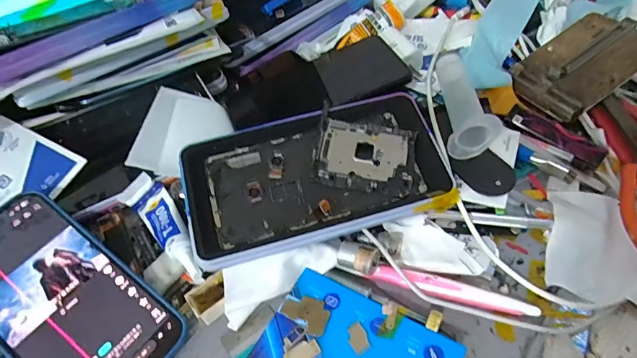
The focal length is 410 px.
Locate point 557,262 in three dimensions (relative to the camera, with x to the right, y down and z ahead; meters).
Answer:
(0.166, 0.058, 0.283)

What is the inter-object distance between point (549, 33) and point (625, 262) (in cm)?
23.5

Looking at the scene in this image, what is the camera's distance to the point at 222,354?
0.267 meters

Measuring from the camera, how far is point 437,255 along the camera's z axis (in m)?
0.291

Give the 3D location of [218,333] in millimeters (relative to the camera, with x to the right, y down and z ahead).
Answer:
(-68, 106, 278)

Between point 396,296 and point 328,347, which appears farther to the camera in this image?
point 396,296

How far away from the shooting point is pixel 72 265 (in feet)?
0.914

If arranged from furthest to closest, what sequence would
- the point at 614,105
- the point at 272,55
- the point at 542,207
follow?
the point at 272,55, the point at 614,105, the point at 542,207

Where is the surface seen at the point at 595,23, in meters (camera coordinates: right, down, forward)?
(0.264, -0.149, 0.388)

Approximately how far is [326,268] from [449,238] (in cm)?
9.3

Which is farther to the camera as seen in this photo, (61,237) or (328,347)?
(61,237)

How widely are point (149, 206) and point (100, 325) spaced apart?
0.095 metres

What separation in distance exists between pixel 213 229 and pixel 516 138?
0.248 meters

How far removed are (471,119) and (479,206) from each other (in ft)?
0.218

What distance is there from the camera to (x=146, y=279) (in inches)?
11.40

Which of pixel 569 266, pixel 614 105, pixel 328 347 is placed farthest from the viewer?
pixel 614 105

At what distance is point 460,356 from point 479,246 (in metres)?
0.084

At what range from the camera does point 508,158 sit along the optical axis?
320 millimetres

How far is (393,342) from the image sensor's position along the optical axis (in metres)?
0.248

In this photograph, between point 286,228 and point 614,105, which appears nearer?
point 286,228

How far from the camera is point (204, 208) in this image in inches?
11.36

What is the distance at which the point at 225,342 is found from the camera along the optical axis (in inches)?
10.76

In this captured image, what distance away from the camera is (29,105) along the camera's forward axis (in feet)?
1.037
